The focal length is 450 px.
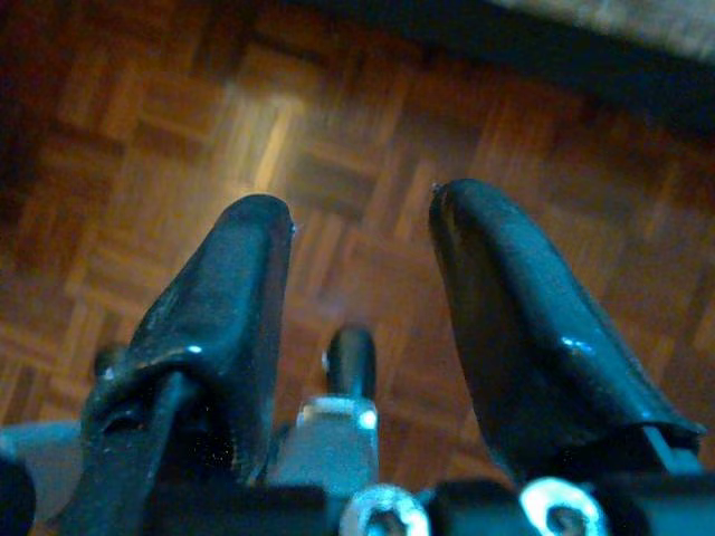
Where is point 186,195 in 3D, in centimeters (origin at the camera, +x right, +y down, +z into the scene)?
(-25.5, -10.8, 69.0)

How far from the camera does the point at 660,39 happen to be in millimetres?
462

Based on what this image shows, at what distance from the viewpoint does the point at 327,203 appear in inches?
27.13

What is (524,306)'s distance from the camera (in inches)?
2.42

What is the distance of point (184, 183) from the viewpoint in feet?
2.262

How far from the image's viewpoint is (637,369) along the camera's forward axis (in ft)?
0.204

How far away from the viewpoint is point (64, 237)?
2.296ft

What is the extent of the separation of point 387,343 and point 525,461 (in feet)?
2.085

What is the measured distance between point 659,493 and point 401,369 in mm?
658

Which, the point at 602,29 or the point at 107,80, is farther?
the point at 107,80

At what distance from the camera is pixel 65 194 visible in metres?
0.696

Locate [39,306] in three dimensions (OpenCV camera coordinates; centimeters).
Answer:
(-49.2, 6.3, 70.9)

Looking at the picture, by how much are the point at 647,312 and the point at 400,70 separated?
53.1cm

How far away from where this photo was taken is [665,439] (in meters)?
0.063

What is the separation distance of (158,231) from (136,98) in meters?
0.205

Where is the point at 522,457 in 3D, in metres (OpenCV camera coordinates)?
(0.026, 0.029, 0.068)

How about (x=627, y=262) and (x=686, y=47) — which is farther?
(x=627, y=262)

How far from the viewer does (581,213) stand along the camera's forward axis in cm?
68.7

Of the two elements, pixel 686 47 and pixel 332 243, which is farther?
pixel 332 243

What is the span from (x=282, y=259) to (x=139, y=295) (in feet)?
2.290

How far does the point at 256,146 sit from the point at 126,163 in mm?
201
